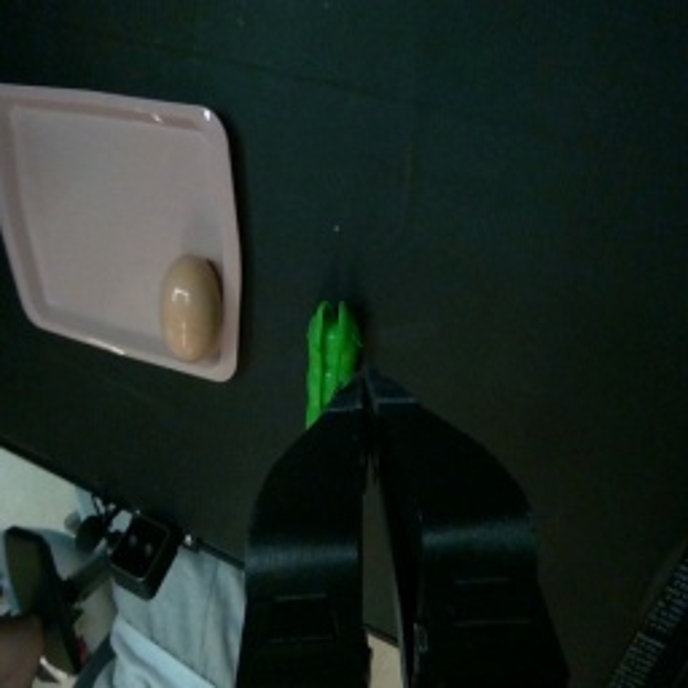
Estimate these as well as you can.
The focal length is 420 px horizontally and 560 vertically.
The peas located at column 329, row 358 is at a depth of 28.9cm.
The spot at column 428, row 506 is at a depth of 7.6cm.
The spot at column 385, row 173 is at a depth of 26.2cm.
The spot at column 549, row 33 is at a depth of 21.5cm.
